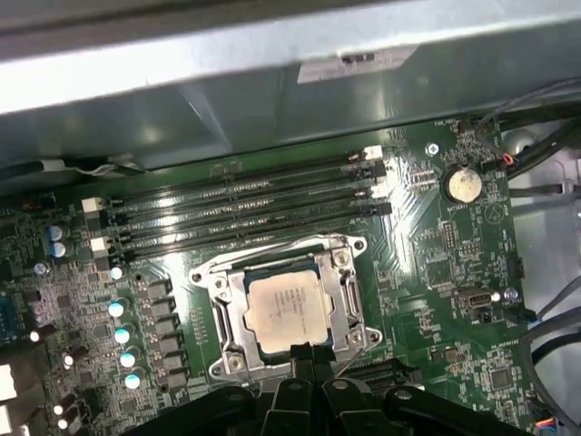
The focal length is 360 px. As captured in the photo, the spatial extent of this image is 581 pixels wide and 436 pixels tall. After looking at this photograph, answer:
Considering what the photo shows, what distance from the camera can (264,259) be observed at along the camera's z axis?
20.4 cm

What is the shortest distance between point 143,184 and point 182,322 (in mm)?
81

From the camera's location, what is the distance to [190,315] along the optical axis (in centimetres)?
20.6

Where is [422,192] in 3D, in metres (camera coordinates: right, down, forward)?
(0.078, -0.018, 0.212)

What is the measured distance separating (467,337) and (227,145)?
0.598 feet

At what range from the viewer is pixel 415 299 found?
215mm

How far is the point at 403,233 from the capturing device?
21.2cm

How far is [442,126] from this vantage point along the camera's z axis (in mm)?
210

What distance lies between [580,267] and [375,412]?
223 millimetres

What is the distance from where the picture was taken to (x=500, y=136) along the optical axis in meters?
0.213

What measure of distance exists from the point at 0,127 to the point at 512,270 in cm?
25.1

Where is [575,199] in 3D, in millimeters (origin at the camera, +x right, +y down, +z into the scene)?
(187, -15, 233)

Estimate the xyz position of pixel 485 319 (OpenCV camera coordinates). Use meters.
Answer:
(0.116, 0.058, 0.212)

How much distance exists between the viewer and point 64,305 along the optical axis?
0.657 ft

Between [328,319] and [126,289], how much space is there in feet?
0.380

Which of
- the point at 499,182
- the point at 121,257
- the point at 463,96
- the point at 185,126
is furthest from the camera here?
the point at 499,182

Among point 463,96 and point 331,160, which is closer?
point 463,96

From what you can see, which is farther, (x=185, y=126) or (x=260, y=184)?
(x=260, y=184)

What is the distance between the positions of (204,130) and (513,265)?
0.633 ft

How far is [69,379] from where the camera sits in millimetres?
203

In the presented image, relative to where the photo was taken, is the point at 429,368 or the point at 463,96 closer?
the point at 463,96

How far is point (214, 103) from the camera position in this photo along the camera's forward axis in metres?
0.107

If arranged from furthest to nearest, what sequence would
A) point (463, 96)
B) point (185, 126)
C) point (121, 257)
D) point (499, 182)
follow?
point (499, 182)
point (121, 257)
point (463, 96)
point (185, 126)
